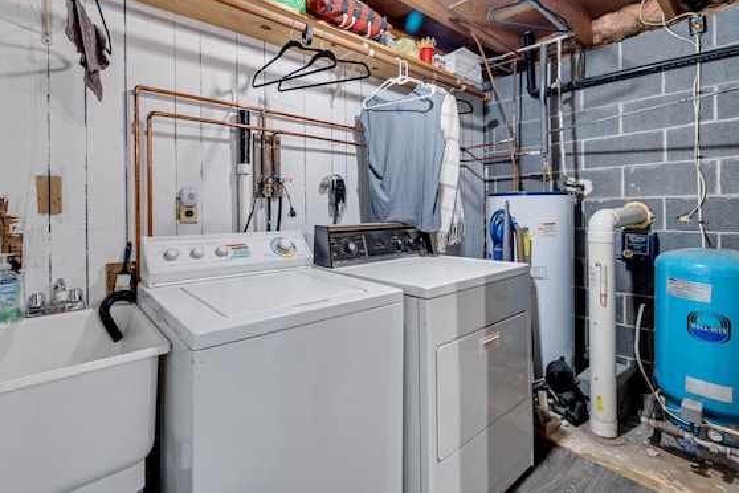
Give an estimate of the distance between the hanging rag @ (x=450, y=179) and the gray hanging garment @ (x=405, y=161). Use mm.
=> 192
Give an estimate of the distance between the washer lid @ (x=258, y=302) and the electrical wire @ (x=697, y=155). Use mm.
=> 1878
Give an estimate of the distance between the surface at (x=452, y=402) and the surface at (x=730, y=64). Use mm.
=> 1739
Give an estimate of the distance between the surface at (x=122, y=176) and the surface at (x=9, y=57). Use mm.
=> 429
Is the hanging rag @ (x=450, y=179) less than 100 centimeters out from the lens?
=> No
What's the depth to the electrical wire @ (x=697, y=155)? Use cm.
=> 179.7
